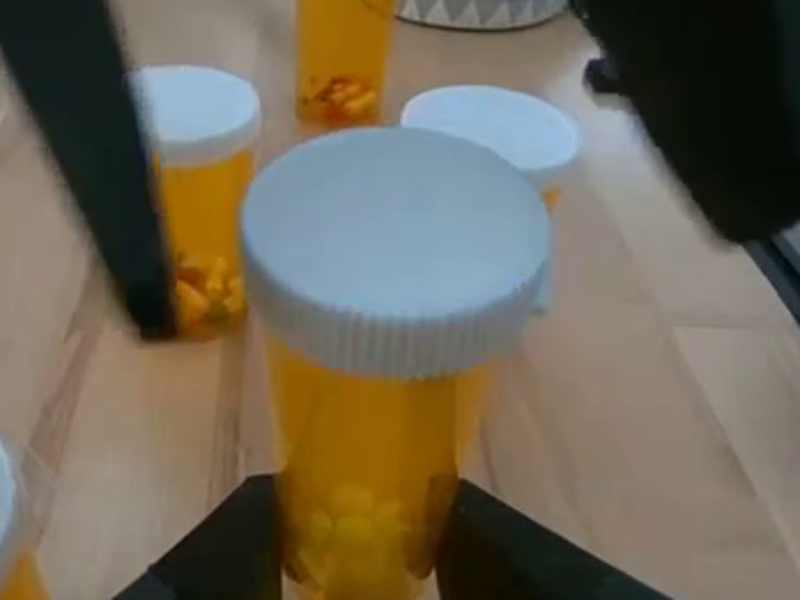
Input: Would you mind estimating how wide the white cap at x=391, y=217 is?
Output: 2 cm
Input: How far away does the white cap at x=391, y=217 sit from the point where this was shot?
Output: 6 cm
